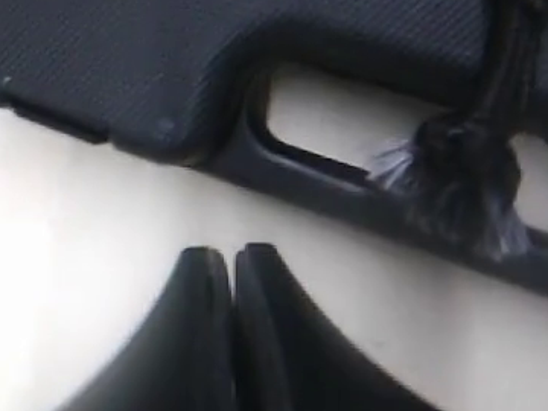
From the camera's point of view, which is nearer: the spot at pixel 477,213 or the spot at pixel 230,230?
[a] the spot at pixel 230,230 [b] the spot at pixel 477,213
[b]
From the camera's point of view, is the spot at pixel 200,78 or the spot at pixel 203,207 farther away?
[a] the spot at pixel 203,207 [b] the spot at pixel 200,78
[a]
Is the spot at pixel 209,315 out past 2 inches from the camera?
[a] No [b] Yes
[b]
